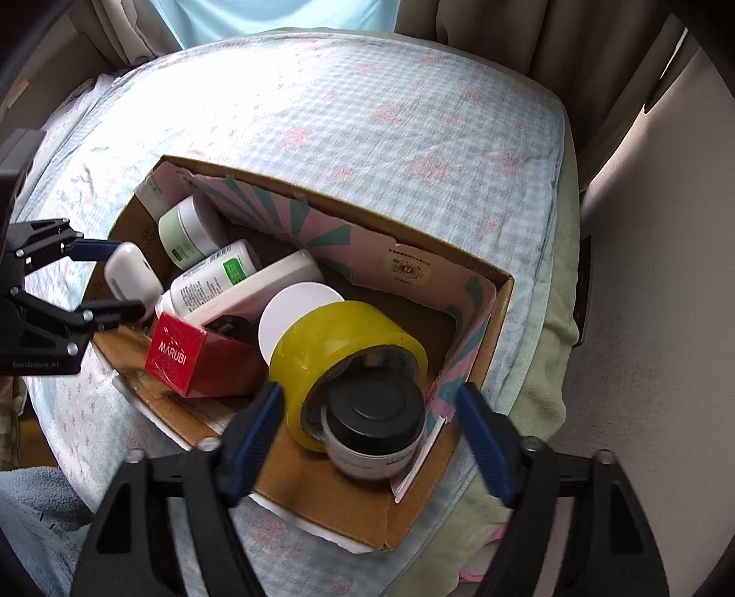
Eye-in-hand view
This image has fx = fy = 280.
Q1. Length of the straight line joining the yellow tape roll at [340, 340] and the black lid at [374, 431]?
A1. 49 mm.

Q2. How far is the yellow tape roll at [340, 340] from where the picture was taken?
A2. 144 mm.

Q3. From this vantage point, how far off is the checked bedspread at [390, 105]?
A3. 295 mm.

Q4. Depth of the black lid at [374, 431] from the viewer?
A4. 125 mm.

Q5. Find the real distance, not the image one, between the checked bedspread at [390, 105] and the surface at [324, 419].
A5. 366 mm.

Q6. Which one is more distant from the lens: the surface at [377, 520] or the surface at [573, 486]?
A6. The surface at [377, 520].

Q7. Give me the range from the camera to the surface at [545, 381].
A7. 225 mm.

Q8. Identify whichever of the surface at [324, 419] and the surface at [498, 365] lies farther from the camera.
A8. The surface at [498, 365].

